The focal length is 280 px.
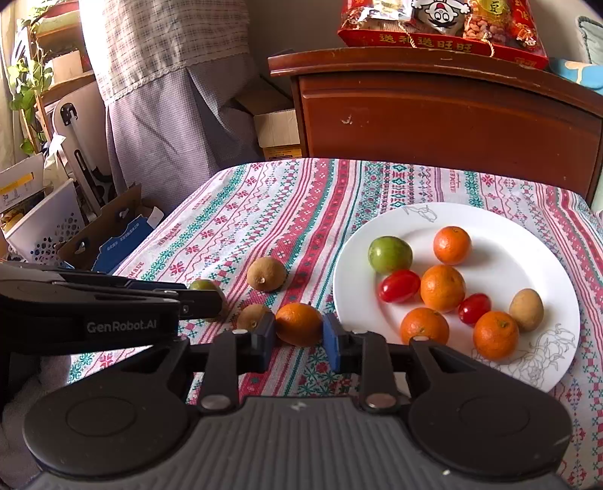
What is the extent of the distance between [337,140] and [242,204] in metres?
0.155

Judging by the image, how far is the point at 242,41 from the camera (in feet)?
1.623

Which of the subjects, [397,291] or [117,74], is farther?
[117,74]

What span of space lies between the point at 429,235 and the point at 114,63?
0.632m

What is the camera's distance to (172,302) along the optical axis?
0.376 feet

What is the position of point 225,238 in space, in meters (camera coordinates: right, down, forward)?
(-0.077, -0.016, 0.292)

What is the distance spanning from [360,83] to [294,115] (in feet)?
0.705

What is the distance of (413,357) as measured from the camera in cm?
8.1

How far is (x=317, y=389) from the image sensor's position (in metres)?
0.154

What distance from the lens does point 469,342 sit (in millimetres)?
150

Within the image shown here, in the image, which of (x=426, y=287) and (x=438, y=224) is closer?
(x=426, y=287)

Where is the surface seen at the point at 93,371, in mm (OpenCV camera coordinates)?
(-167, 97, 170)

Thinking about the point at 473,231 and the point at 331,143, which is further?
the point at 331,143

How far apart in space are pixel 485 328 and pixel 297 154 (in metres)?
0.495

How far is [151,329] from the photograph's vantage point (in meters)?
0.103

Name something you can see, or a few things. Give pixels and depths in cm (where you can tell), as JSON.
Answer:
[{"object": "white plate", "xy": [501, 225], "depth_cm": 21.9}, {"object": "orange", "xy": [299, 323], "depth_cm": 14.3}, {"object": "plant", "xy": [27, 98]}, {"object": "brown fruit", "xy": [527, 309], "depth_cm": 13.4}, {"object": "green fruit", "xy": [390, 253], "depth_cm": 19.1}]

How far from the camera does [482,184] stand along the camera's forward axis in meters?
0.289

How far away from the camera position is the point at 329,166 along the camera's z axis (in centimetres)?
34.8
